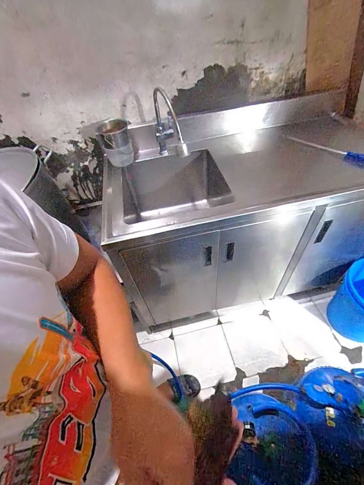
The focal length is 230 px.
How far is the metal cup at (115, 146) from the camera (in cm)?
101.8
